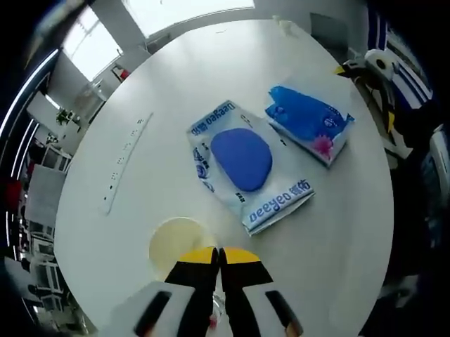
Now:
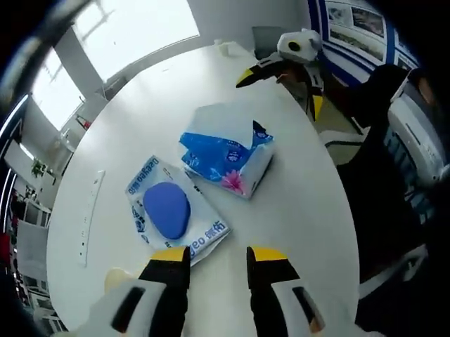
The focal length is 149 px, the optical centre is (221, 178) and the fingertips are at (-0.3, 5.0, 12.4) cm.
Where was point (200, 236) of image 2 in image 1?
[284, 192]
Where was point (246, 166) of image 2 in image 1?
[340, 135]
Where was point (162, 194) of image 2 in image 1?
[238, 141]
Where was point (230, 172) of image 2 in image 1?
[322, 136]
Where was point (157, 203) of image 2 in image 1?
[231, 149]
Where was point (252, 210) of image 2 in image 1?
[329, 179]
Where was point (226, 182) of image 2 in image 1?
[317, 144]
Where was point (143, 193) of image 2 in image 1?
[212, 136]
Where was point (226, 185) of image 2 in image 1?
[316, 147]
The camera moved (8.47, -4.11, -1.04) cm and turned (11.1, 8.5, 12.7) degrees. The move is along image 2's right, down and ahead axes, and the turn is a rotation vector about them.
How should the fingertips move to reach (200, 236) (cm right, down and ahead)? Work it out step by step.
Match in image 1: (284, 192)
Lens distortion: too large to triangulate
Estimated depth ≈ 18.4 cm
Right of the camera ≈ -2.8 cm
Down from the camera ≈ 7.7 cm
Offset = (right, down, depth) - fingertips = (-2.8, 7.7, 18.4) - (-0.3, 5.0, 12.4) = (-2.5, 2.7, 6.0) cm
Between the fingers? no
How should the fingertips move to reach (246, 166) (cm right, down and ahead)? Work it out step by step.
Match in image 1: (340, 135)
Lens distortion: too large to triangulate
Estimated depth ≈ 17.8 cm
Right of the camera = (x - centre x) · depth / focal length = (246 - 221) · 17.8 / 149 = 3.0 cm
Down from the camera = (y - centre y) · depth / focal length = (166 - 178) · 17.8 / 149 = -1.4 cm
Offset = (right, down, depth) - fingertips = (3.0, -1.4, 17.8) - (-0.3, 5.0, 12.4) = (3.3, -6.4, 5.4) cm
Between the fingers? no
